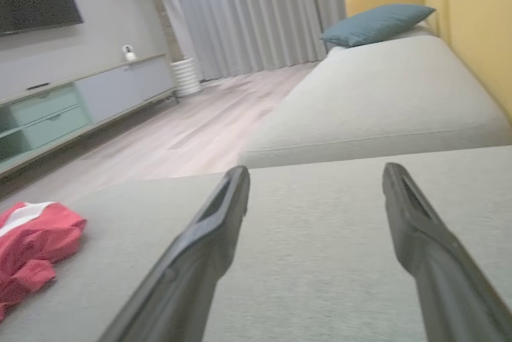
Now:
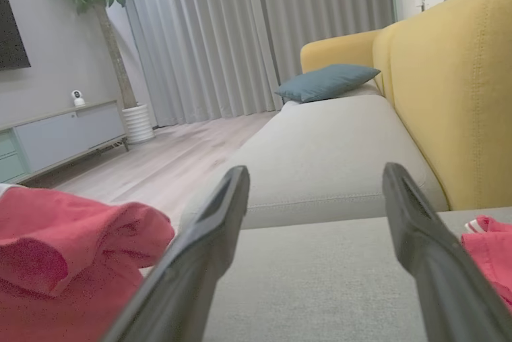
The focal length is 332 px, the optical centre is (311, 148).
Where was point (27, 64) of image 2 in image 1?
[80, 20]
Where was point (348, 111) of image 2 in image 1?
[401, 52]
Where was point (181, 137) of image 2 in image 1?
[227, 89]
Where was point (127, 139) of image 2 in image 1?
[177, 92]
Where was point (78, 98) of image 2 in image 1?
[129, 52]
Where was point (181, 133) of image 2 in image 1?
[226, 86]
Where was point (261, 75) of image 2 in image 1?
[303, 24]
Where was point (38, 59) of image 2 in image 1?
[90, 15]
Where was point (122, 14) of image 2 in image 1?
out of view
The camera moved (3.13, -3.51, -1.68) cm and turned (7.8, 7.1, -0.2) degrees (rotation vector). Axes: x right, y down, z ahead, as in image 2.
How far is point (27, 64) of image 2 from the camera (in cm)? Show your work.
Match in image 1: (80, 20)
Lens distortion: too large to triangulate
Estimated depth ≈ 245.5 cm
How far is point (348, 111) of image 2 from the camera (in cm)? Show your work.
Match in image 1: (401, 52)
Lens distortion: small
With the camera's turn undone = (401, 52) rotated by (-7.8, -7.1, 0.2) degrees = (356, 101)
Shift in y = 101 − 111 = -10 px
Pixels from centre = 101 − 148 = -47 px
Depth = (focal length × move down − pixels from centre × move ahead) / shift = (332 × (-3.51) − (-47) × (-1.68)) / (-10) = (-1165.32 − 78.96) / (-10) = -1244.28 / (-10) = 124.4 cm
